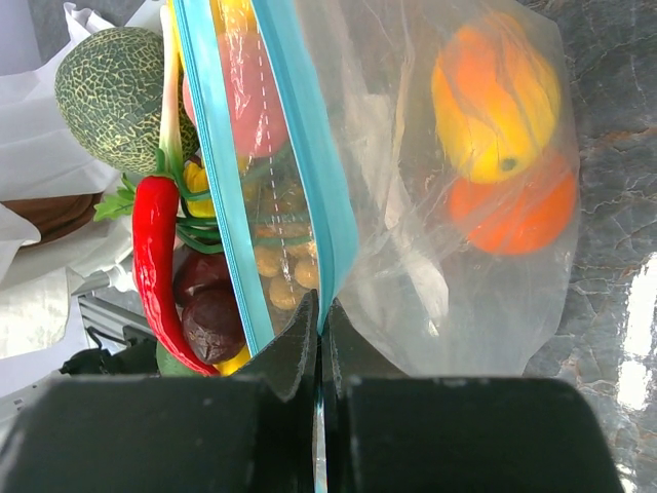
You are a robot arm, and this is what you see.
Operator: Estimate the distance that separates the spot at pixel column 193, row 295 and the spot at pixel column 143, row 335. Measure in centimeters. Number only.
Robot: 50.8
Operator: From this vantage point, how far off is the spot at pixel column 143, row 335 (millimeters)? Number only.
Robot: 733
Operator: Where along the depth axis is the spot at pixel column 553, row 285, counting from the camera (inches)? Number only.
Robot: 11.6
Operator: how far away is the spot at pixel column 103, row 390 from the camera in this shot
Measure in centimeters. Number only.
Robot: 3.3
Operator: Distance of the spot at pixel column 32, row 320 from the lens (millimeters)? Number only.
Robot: 415
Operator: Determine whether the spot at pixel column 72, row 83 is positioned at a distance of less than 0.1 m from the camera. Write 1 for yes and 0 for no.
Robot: 0
